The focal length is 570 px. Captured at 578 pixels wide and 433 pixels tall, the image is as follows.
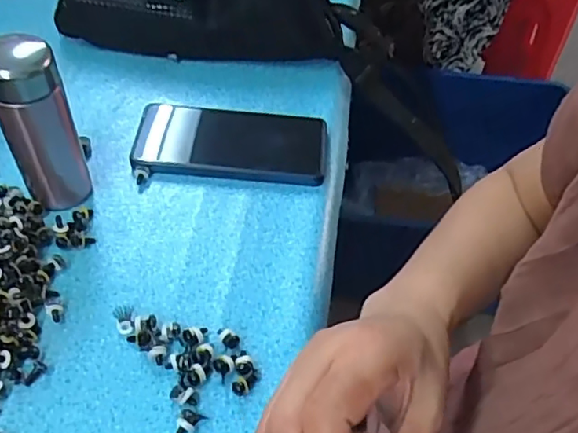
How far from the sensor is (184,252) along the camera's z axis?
44.3 cm

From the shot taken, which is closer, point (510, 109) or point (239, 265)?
point (239, 265)

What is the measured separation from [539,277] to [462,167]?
125.6 centimetres

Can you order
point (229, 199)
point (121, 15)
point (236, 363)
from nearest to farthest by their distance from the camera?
1. point (236, 363)
2. point (229, 199)
3. point (121, 15)

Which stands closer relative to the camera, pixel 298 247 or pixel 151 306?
pixel 151 306

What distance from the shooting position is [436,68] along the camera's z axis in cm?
151.1

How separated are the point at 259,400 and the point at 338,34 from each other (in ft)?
1.358

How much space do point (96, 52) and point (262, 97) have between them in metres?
0.181

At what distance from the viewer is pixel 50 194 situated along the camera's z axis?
45.1 centimetres

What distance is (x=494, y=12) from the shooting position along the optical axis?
140.3 centimetres

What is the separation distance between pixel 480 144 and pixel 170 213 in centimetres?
121.1

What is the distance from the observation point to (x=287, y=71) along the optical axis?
0.617 metres

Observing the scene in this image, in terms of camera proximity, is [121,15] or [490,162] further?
[490,162]

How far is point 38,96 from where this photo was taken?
39.0cm

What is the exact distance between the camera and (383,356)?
0.775 ft

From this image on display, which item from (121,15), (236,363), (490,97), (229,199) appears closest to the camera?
(236,363)

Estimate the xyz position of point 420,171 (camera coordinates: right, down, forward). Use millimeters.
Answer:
(365, -119, 1632)

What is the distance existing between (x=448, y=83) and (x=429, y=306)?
50.70 inches

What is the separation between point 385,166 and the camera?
1.617 metres

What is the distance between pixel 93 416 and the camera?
350mm

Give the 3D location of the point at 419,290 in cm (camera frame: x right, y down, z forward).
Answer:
(7.6, 4.4, 33.2)

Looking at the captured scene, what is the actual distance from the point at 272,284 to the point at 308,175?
0.368 feet

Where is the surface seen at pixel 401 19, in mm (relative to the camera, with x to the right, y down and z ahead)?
(276, -479, 1488)
